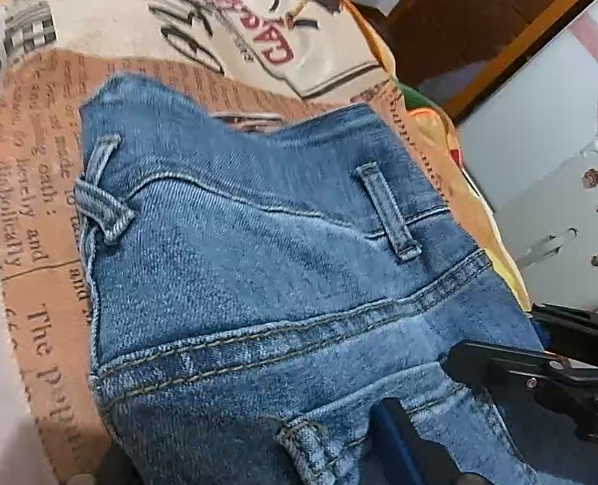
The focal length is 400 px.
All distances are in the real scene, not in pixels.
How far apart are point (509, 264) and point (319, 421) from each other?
407 millimetres

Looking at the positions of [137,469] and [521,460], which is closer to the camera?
[137,469]

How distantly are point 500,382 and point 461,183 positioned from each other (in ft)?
1.15

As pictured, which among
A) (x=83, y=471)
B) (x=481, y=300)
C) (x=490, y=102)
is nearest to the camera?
(x=83, y=471)

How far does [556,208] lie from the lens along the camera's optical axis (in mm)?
867

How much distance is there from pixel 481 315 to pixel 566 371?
0.05 meters

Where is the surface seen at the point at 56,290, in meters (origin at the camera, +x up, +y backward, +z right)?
(-0.016, -0.139, -0.099)

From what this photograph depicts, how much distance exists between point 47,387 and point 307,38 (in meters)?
0.42

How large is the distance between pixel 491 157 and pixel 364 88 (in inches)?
42.35

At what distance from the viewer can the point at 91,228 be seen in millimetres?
112

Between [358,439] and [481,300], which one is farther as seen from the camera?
[481,300]

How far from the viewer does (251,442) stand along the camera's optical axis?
0.09m

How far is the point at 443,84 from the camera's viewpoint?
1.69m

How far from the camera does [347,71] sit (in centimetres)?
42.0

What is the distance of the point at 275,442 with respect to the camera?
0.290ft

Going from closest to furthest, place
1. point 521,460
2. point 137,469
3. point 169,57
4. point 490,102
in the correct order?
1. point 137,469
2. point 521,460
3. point 169,57
4. point 490,102

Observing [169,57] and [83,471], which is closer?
[83,471]

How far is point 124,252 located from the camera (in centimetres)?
10.8

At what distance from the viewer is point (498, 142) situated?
1260 mm

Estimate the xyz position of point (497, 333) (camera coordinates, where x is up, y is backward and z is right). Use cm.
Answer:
(-4.0, -16.8, 9.5)

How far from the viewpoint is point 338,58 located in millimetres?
417

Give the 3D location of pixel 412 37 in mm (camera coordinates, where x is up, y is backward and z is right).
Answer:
(1191, -1980, 645)

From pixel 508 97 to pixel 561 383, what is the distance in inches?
53.56
